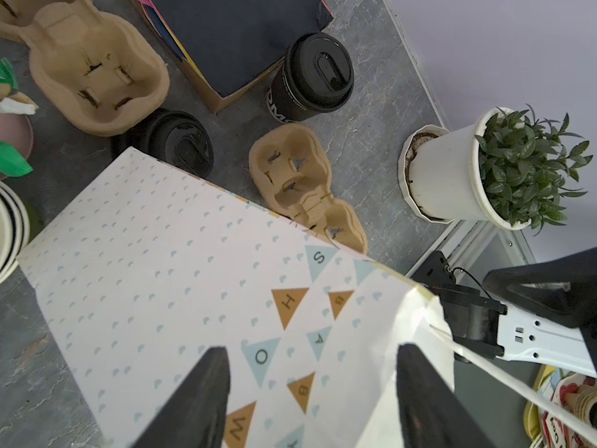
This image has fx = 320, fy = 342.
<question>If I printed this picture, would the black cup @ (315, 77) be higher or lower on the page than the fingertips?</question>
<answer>higher</answer>
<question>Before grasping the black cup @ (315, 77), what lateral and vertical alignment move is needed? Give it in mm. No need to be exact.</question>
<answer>12 mm to the right, 26 mm up</answer>
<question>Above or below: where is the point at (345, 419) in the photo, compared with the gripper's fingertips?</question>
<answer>below</answer>
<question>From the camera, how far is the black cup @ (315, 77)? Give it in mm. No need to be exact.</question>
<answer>about 351 mm</answer>
